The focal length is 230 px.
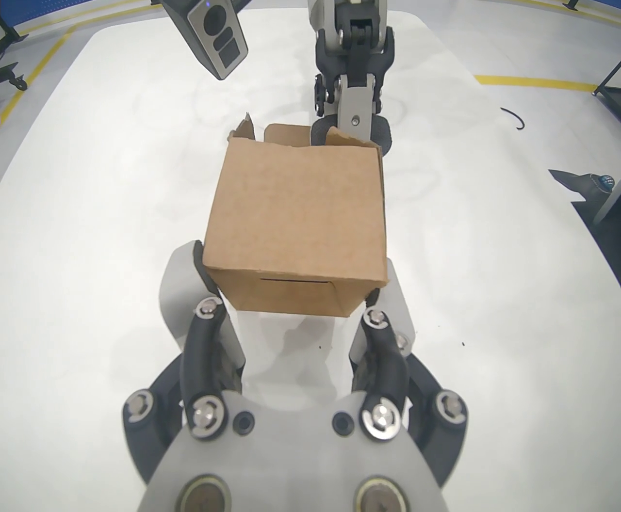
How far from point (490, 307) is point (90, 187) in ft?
1.19

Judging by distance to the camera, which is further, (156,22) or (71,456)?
(156,22)

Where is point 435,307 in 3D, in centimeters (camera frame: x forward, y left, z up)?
(16.8, -10.2, -3.4)

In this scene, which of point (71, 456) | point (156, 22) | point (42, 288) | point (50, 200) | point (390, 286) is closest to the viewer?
point (390, 286)

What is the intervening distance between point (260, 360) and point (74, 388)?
12.5 centimetres

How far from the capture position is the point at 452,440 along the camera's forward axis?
0.06m

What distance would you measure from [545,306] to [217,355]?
0.782 feet

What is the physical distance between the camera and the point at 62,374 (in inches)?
5.69

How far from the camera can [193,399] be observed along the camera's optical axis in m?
0.06

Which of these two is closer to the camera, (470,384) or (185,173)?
(470,384)

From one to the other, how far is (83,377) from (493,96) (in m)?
1.97

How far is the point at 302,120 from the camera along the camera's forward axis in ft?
0.83

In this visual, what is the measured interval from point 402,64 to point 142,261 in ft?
1.35

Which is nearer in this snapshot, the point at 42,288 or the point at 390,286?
the point at 390,286

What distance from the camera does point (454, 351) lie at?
154mm

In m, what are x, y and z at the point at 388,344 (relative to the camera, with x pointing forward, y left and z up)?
(0.079, -0.032, -0.029)

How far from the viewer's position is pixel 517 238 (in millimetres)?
193

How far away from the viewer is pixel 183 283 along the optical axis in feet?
0.30

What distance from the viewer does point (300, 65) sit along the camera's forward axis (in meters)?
0.30

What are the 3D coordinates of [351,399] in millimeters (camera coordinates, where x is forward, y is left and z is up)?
(62, -15, -38)

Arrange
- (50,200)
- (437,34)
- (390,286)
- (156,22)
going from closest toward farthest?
(390,286) → (50,200) → (156,22) → (437,34)

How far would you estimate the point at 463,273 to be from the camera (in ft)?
0.59

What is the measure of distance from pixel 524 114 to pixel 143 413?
192.9cm
